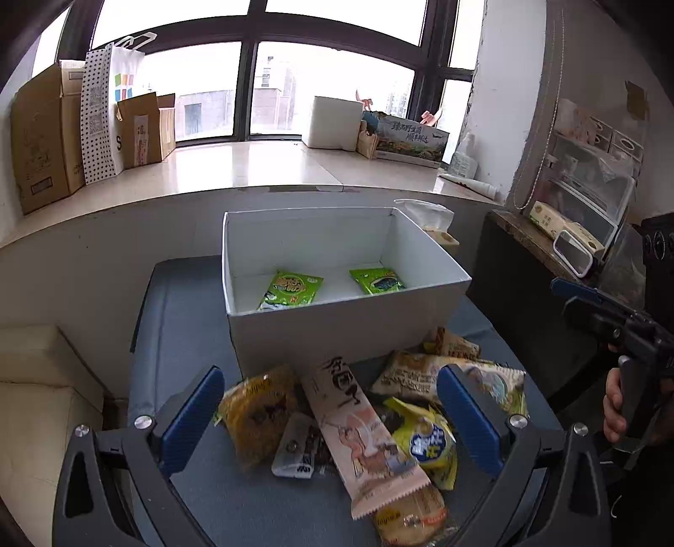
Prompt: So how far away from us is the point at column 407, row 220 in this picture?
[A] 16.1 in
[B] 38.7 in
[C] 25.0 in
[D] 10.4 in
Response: A

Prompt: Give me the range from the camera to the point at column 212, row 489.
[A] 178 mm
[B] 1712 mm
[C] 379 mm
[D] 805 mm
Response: A

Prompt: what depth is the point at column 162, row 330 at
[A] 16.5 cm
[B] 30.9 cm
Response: B

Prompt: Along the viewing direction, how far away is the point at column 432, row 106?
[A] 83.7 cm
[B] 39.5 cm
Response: A

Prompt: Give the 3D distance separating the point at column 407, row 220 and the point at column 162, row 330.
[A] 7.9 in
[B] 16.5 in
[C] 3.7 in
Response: B

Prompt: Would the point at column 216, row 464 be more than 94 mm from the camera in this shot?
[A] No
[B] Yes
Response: B

